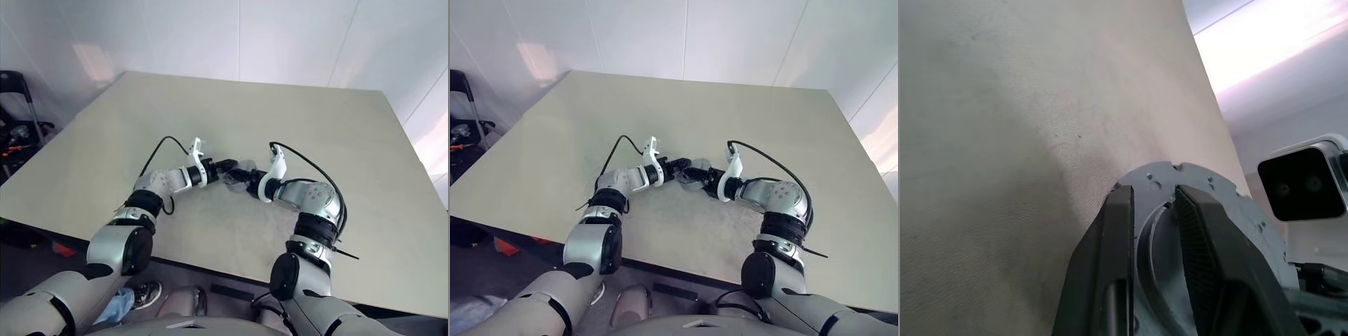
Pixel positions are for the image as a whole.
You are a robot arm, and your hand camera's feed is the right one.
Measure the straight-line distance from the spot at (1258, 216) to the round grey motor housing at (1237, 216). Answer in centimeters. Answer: 2.0 centimeters
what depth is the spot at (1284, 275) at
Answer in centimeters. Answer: 10.7 centimeters
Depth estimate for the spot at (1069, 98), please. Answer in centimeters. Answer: 15.1 centimeters
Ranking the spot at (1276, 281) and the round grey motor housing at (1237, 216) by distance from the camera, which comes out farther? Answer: the round grey motor housing at (1237, 216)
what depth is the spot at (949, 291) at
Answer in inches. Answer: 2.9 inches
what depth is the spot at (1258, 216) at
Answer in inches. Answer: 5.1 inches
